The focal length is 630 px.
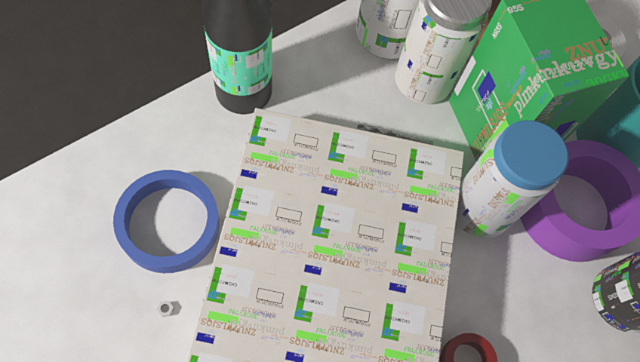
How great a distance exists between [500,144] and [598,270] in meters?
0.210

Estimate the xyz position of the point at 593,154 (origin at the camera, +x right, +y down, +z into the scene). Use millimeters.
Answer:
(266, -25, 611)

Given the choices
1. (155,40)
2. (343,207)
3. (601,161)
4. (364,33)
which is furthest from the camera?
(155,40)

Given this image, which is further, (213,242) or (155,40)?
(155,40)

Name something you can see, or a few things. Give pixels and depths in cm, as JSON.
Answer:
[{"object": "nut", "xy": [161, 305], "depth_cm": 57.0}, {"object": "box", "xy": [536, 71], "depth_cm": 50.0}]

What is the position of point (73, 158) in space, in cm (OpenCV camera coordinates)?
(-24.5, -2.2, 62.3)

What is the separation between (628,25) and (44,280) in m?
0.690

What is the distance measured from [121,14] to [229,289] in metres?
1.321

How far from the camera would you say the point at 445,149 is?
0.598 metres

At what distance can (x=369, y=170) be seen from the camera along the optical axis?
584mm

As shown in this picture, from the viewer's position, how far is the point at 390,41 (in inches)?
25.86

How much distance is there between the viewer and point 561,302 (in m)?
0.602

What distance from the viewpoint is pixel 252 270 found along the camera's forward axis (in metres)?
0.541

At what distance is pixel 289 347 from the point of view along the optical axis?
0.519 metres

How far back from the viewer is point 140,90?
1.576m

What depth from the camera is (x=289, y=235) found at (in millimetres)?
555

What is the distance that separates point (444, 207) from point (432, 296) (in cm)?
8.4

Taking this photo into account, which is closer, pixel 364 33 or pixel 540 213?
pixel 540 213
